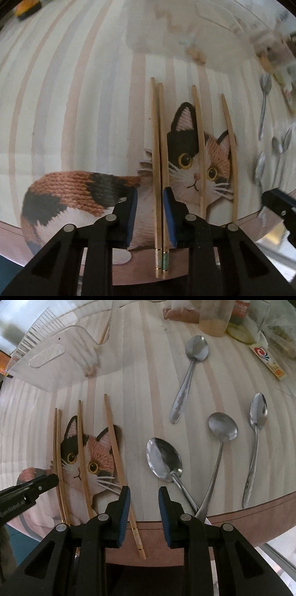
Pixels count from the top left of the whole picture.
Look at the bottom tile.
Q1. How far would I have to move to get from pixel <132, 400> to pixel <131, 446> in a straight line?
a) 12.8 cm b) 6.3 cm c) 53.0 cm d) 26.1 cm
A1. b) 6.3 cm

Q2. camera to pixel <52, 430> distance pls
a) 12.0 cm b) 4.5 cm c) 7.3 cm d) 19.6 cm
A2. d) 19.6 cm

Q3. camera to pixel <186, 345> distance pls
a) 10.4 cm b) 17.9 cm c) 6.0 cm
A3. b) 17.9 cm

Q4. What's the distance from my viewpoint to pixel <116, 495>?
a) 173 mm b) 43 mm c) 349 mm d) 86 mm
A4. a) 173 mm

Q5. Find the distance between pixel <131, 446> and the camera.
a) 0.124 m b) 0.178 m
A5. b) 0.178 m

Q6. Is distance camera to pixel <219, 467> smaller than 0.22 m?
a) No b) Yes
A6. b) Yes

